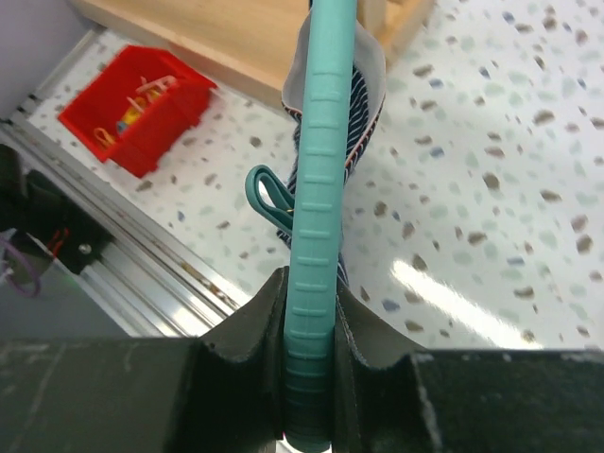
Prompt: Please identify which of the point at (448, 296) and the point at (35, 265) is nearest the camera.
Response: point at (448, 296)

Prompt: Which is the more distant of the point at (144, 16) and the point at (4, 217)?
Response: point at (144, 16)

Prompt: distance camera the point at (401, 231)
I need it in metres. Leave out the unit.
Response: 0.427

Prompt: So which is further, the point at (508, 294) or the point at (153, 165)?
Response: point at (153, 165)

Prompt: Please determine how far apart the point at (508, 294) and the point at (35, 265) are. I need it in metres. Leave out the unit.
Response: 0.607

Prompt: If you stretched a string from the point at (144, 16) straight to the point at (153, 165), how long would it be (metres)? Leave out the unit.
Response: 0.300

